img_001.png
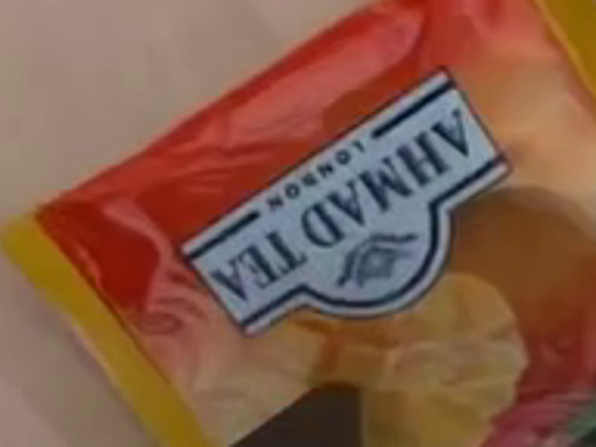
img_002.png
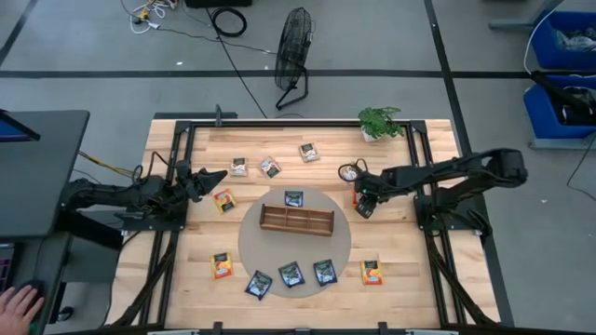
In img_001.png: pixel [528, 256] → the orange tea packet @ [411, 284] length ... 13 mm
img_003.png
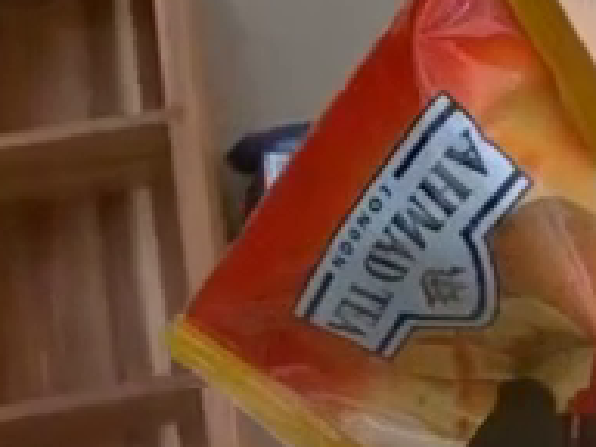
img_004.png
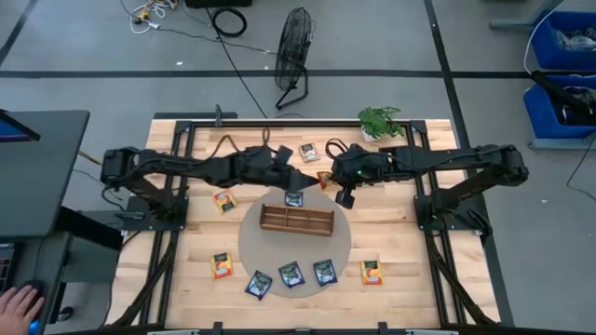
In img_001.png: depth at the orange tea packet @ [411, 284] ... 104 mm
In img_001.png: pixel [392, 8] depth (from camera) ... 104 mm
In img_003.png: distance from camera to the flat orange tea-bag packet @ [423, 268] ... 105 mm
